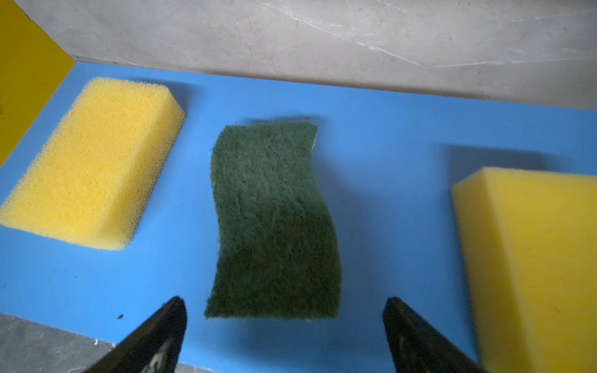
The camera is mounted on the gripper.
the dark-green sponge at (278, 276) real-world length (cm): 10.8
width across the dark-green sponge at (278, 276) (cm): 6.5
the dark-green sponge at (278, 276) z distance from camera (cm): 11.0
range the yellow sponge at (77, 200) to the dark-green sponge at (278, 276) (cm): 12.9
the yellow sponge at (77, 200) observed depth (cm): 12.8
